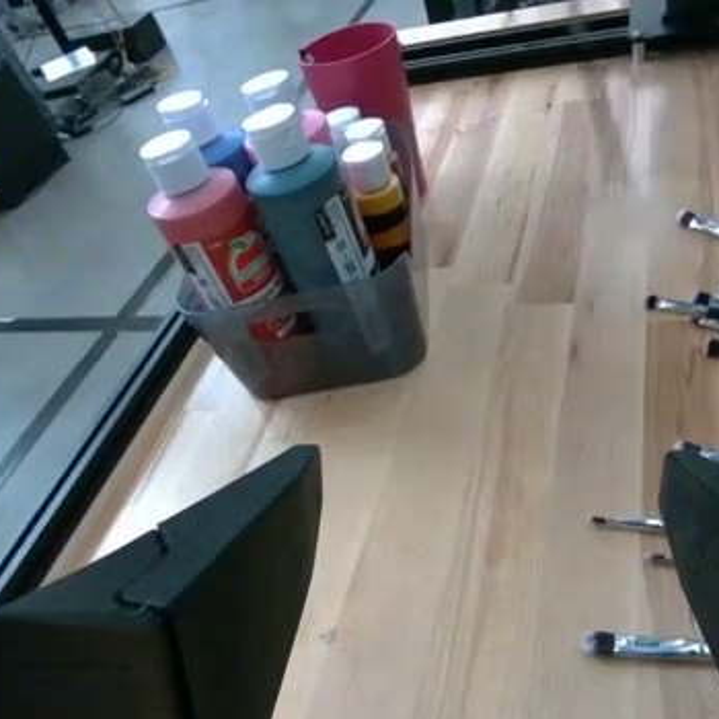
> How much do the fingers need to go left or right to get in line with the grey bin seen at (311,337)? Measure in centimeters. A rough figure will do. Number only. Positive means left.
8
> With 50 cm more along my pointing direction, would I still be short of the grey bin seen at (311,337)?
No.
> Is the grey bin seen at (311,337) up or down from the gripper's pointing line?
down
